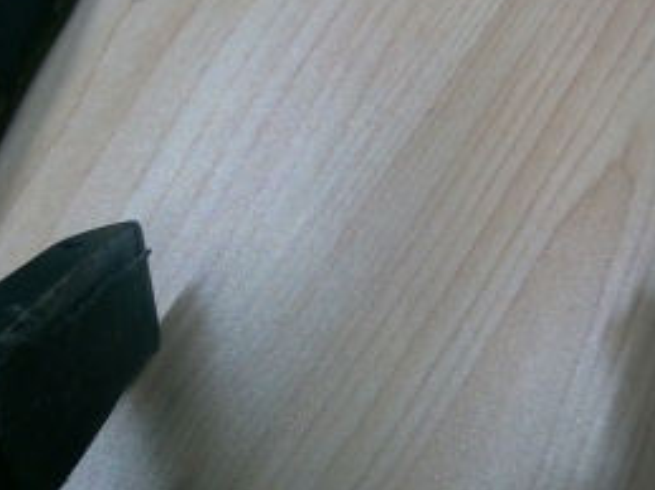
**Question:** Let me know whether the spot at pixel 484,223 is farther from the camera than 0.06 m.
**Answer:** Yes

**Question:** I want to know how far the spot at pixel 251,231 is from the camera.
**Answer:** Around 10.5 cm

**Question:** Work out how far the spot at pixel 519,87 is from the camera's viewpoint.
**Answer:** Around 11.3 cm

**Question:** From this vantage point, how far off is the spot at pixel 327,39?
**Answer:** Around 12.3 cm

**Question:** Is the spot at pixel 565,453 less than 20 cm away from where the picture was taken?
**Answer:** Yes

